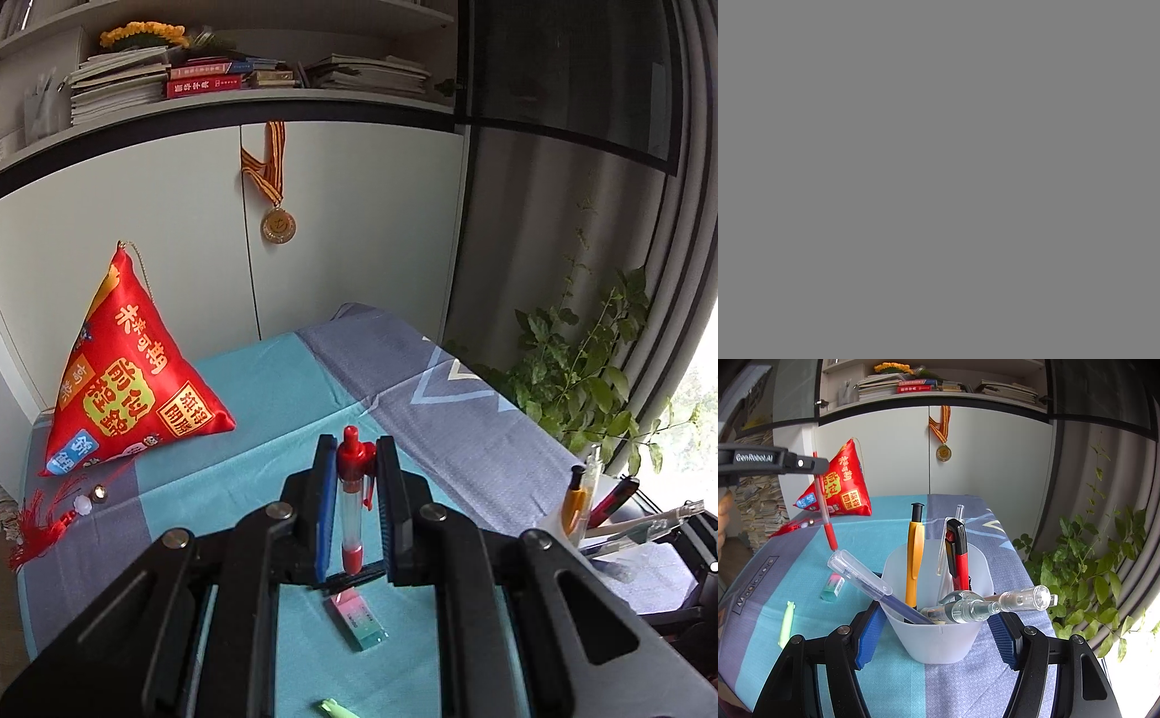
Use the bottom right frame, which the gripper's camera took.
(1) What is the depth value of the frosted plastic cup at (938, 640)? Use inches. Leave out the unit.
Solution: 3.9
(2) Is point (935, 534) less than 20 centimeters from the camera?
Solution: no
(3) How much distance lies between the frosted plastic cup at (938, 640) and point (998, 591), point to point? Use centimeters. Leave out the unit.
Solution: 13.8
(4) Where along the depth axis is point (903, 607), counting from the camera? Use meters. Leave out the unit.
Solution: 0.103
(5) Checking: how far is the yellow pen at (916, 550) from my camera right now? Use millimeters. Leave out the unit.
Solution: 122
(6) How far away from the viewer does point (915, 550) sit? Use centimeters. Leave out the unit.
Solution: 12.2
